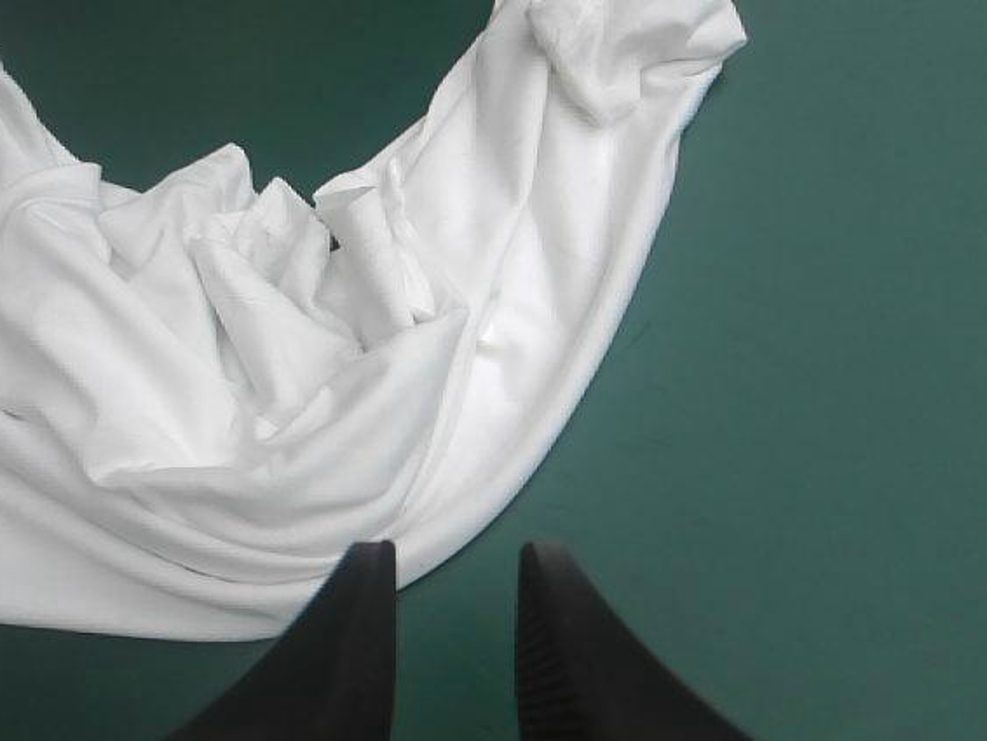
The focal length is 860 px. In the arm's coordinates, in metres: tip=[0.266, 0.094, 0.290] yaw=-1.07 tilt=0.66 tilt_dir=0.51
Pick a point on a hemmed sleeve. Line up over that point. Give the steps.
Hemmed sleeve: pixel (600, 44)
Spot straight below the gripper: (446, 626)
Offset right in the picture ≈ 0.059 m
Offset up in the picture ≈ 0.232 m
Picture right, in the arm's axes = (cos(yaw), sin(yaw)) = (cos(-1.07), sin(-1.07)) = (0.480, -0.877)
Picture up, in the arm's axes = (-sin(yaw), cos(yaw)) = (0.877, 0.480)
Move = offset right × picture right + offset up × picture up = 0.059 × (0.480, -0.877) + 0.232 × (0.877, 0.480) = (0.232, 0.060) m
Goal = tip + move = (0.266, 0.094) + (0.232, 0.060) = (0.498, 0.154) m
Length of the move = √(0.232² + 0.060²) = 0.240 m
Lined up before the move (within 0.02 m)? 0.240 ≥ 0.02, so no
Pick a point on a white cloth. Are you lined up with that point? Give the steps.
White cloth: pixel (163, 400)
Spot straight below the gripper: (446, 626)
Offset right in the picture ≈ -0.116 m
Offset up in the picture ≈ 0.085 m
Picture right, in the arm's axes = (cos(yaw), sin(yaw)) = (cos(-1.07), sin(-1.07)) = (0.480, -0.877)
Picture up, in the arm's axes = (-sin(yaw), cos(yaw)) = (0.877, 0.480)
Move = offset right × picture right + offset up × picture up = -0.116 × (0.480, -0.877) + 0.085 × (0.877, 0.480) = (0.019, 0.143) m
Goal = tip + move = (0.266, 0.094) + (0.019, 0.143) = (0.285, 0.237) m
Length of the move = √(0.019² + 0.143²) = 0.144 m
Lined up (within 0.02 m)? 0.144 ≥ 0.02, so no
